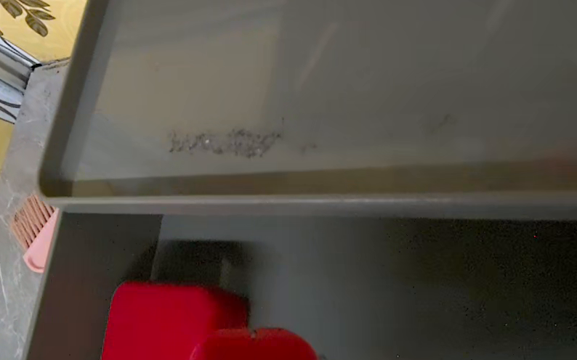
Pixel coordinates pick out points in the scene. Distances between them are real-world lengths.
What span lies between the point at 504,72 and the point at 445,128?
1.7 centimetres

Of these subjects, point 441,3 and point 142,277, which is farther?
point 142,277

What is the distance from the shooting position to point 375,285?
0.569ft

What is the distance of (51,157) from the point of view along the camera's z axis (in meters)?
0.19

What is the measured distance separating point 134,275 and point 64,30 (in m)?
0.48

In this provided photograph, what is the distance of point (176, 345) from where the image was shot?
0.592 ft

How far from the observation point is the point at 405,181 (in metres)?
0.12

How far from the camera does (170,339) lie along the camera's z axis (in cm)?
18.2

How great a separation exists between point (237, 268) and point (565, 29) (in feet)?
0.45

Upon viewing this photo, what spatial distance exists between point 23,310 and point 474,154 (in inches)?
20.65

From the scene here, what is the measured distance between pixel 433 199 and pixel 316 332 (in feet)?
0.28

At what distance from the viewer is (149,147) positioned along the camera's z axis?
0.17 m

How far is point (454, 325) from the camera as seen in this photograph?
0.16 m

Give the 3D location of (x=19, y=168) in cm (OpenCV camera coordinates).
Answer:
(-34.1, -1.3, 59.4)

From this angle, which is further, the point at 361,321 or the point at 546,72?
the point at 361,321

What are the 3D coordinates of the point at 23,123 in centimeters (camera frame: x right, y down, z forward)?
(-35.2, -7.0, 62.4)

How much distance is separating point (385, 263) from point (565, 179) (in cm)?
7.9

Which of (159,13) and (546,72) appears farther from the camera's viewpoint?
(159,13)

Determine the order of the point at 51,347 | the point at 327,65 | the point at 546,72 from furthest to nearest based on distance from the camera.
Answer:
1. the point at 51,347
2. the point at 327,65
3. the point at 546,72

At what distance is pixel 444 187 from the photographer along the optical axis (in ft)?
0.37

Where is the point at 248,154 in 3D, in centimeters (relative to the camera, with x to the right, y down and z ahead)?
(-1.2, -0.7, 14.5)

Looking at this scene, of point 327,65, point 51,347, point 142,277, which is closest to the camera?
point 327,65

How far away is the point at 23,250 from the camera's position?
0.53 metres
